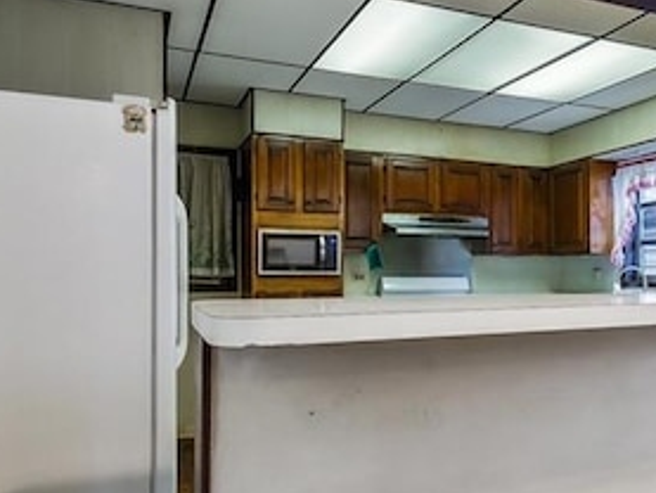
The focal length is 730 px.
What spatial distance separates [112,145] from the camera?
279cm

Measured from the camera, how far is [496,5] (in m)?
3.42

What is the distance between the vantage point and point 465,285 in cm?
607

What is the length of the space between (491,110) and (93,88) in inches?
113

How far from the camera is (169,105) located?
2.86m

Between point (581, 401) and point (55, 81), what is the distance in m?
2.86

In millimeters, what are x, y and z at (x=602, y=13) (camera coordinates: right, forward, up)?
(1327, 3372, 1130)

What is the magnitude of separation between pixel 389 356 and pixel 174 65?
3306 mm

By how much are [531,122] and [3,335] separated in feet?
14.3

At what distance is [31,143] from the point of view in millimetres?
2728

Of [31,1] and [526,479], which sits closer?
[526,479]

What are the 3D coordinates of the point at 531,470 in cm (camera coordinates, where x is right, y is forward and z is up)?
(61, 208, -68)

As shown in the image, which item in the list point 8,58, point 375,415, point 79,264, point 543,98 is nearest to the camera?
point 375,415

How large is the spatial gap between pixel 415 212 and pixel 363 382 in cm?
394

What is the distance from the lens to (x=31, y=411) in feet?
8.74

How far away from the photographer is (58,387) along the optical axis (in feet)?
8.80

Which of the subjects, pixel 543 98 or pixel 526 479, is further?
pixel 543 98

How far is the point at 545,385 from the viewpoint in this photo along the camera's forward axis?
212cm

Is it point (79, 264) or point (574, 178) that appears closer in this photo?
point (79, 264)

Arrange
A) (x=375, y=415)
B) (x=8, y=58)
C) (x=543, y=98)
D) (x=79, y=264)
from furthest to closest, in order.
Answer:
(x=543, y=98) → (x=8, y=58) → (x=79, y=264) → (x=375, y=415)

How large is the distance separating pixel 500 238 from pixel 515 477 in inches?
166

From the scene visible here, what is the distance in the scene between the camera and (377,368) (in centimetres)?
198

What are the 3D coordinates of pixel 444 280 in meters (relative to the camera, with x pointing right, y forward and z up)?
(0.99, 6.01, -0.29)
